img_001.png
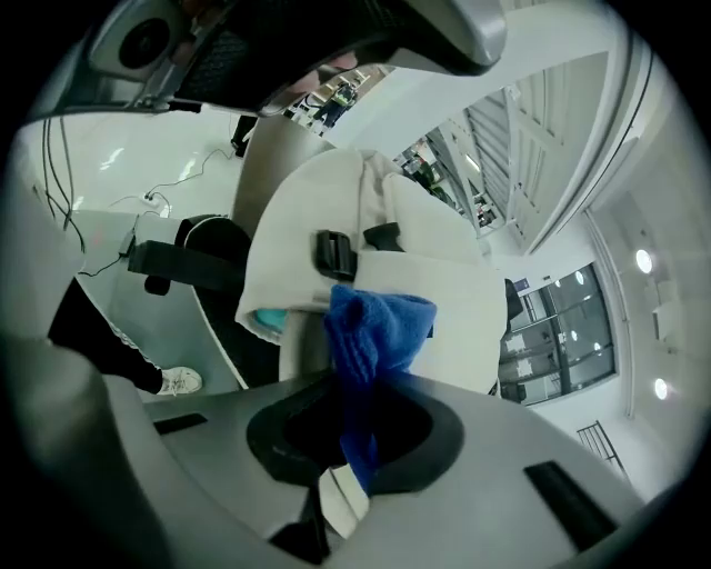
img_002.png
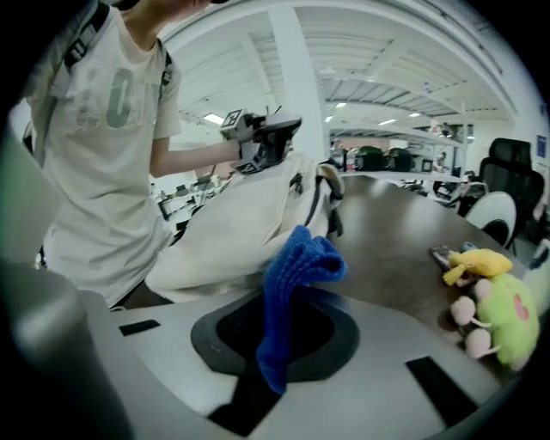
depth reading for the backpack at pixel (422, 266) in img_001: 12.7cm
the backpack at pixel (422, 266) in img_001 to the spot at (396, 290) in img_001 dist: 3.2cm
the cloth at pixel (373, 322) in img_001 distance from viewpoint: 8.6cm
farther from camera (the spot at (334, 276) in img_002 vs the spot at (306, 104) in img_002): the spot at (306, 104) in img_002
